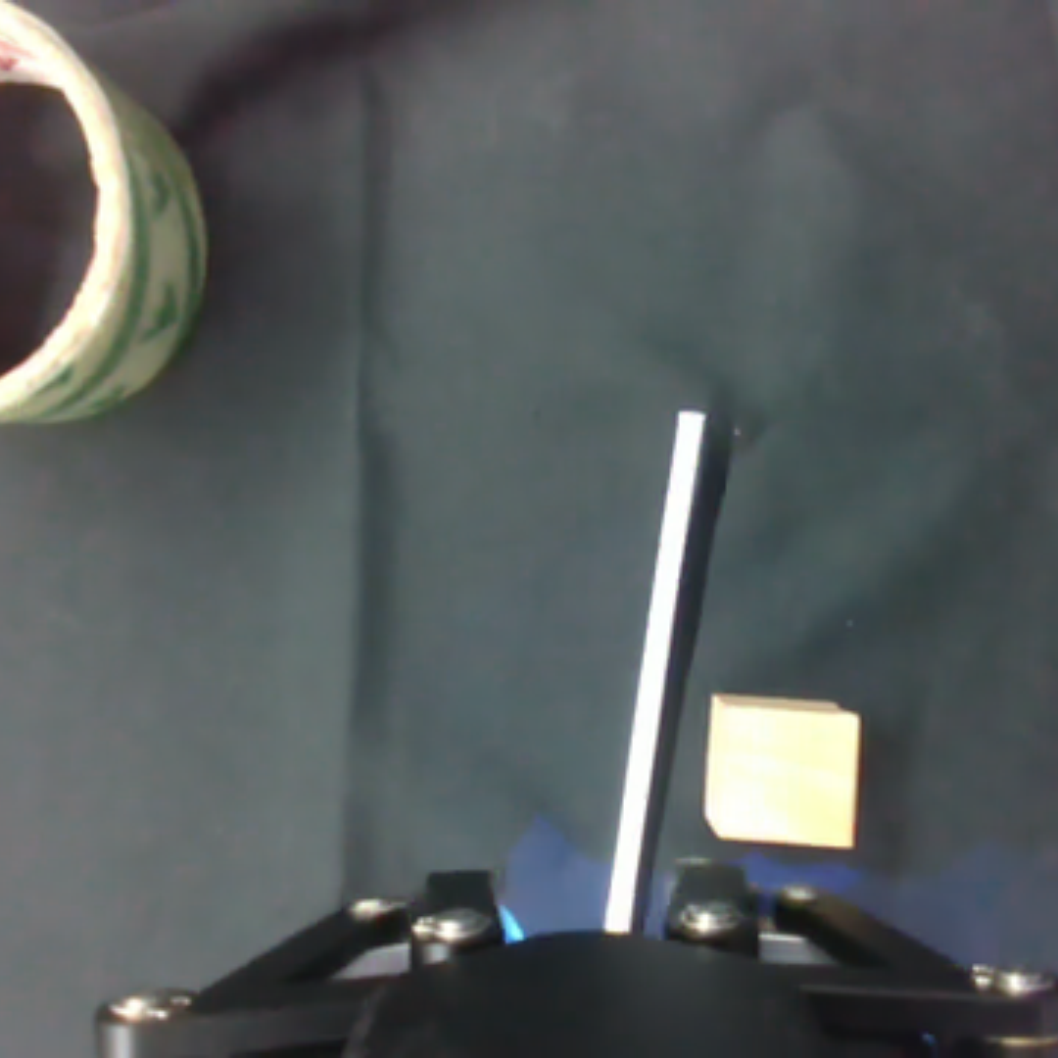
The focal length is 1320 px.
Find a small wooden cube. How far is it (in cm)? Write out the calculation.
Location: (789, 771)
Edge pixels: (708, 766), (860, 777)
Apparent span = √((860 − 708)² + (777 − 766)²) = 152 px
Real span ≈ 3.4 cm
Depth = focal length × real span / apparent span = 1320 × 3.4 / 152 = 29.5 cm
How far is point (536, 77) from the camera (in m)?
0.327
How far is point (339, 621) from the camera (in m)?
0.321
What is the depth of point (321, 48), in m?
0.322
